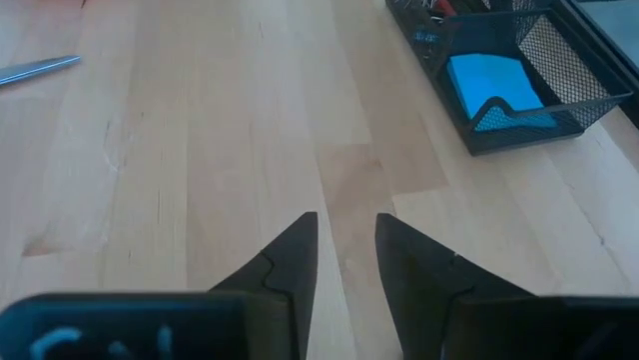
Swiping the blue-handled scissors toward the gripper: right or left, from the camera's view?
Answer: right
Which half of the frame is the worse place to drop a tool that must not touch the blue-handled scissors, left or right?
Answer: left
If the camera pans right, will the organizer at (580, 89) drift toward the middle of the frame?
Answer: yes
